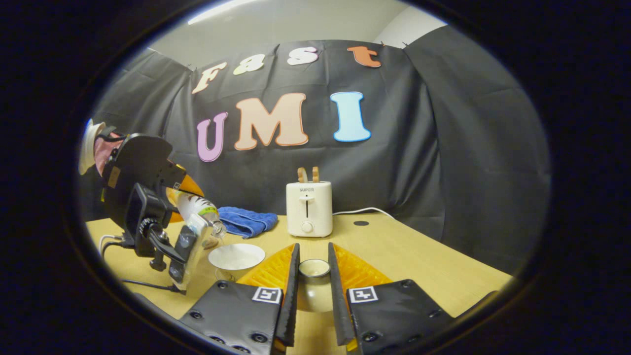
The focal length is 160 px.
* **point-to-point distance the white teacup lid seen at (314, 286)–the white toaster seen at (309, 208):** 35.2 cm
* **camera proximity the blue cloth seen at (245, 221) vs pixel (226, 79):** the blue cloth seen at (245, 221)
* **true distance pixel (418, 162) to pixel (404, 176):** 11.2 cm
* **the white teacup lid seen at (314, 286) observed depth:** 9.4 cm
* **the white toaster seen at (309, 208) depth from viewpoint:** 44.6 cm
